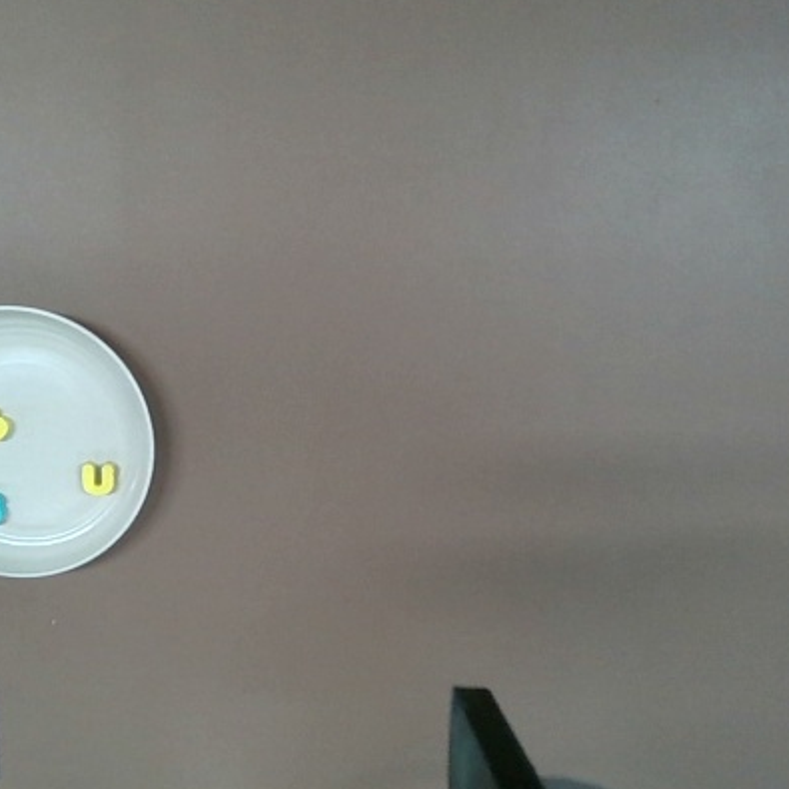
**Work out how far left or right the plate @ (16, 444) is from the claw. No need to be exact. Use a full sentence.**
I need to move sideways to line up with the plate, and the move is 18 cm left.

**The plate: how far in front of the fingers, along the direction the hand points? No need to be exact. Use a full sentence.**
Along the gripper's pointing direction, the plate lies ahead of the fingertips by 41 cm.

